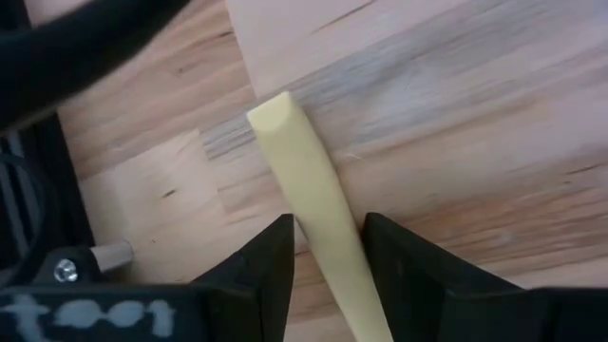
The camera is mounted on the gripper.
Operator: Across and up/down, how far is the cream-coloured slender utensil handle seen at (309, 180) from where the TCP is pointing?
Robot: 9 mm left, 17 mm up
